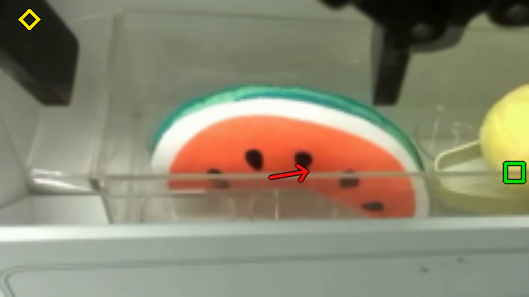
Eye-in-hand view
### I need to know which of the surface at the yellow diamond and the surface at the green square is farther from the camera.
The surface at the green square.

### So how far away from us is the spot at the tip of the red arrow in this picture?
24.9 centimeters.

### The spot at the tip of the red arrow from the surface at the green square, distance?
9.1 centimeters.

